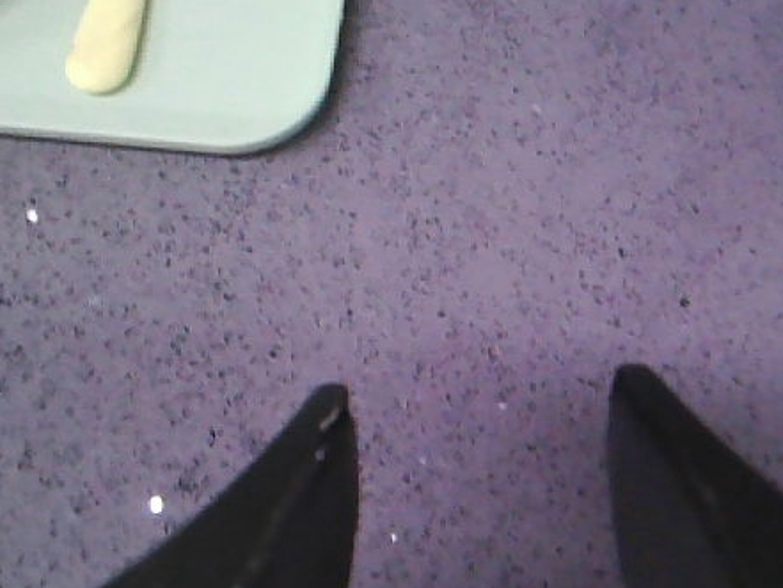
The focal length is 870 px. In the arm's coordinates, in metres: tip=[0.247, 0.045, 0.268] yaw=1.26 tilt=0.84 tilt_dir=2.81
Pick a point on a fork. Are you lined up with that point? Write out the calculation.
Fork: pixel (107, 43)
Going straight down, the gripper lands at: (487, 561)
Error right in the image ~ -0.136 m
Error up in the image ~ 0.177 m
Image right, in the arm's axes = (cos(yaw), sin(yaw)) = (cos(1.26), sin(1.26)) = (0.306, 0.952)
Image up, in the arm's axes = (-sin(yaw), cos(yaw)) = (-0.952, 0.306)
Move = error right * image right + error up * image up = -0.136 * (0.306, 0.952) + 0.177 * (-0.952, 0.306) = (-0.210, -0.075) m
New position = tip + move = (0.247, 0.045) + (-0.210, -0.075) = (0.037, -0.030) m
Length of the move = sqrt((-0.210)**2 + (-0.075)**2) = 0.223 m
Lined up (within 0.02 m)? 0.223 >= 0.02, so no
